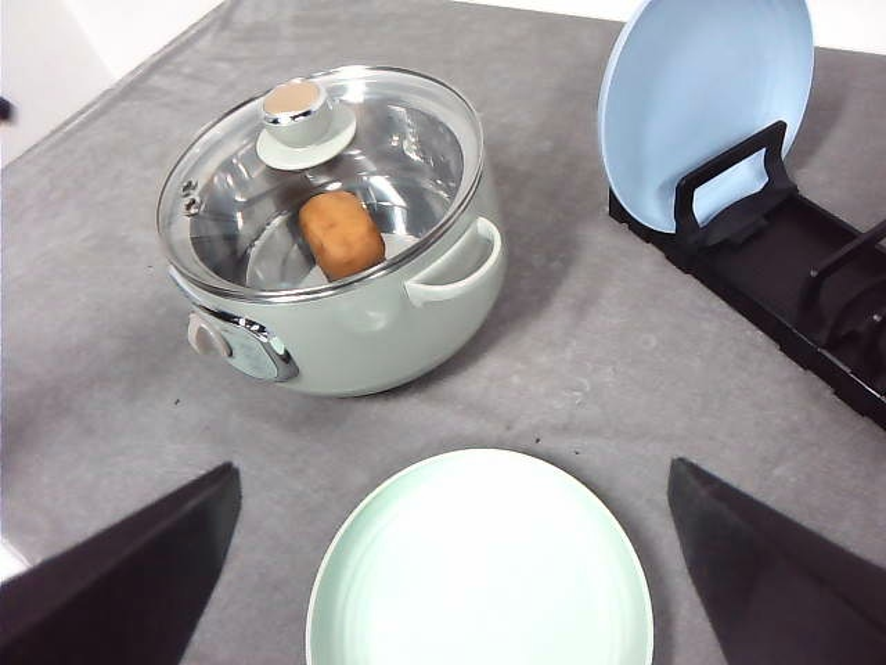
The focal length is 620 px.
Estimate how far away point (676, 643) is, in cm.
35.8
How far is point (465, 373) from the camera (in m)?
0.491
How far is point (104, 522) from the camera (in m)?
0.470
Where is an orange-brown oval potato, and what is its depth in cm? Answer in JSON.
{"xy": [342, 230], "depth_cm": 47.3}
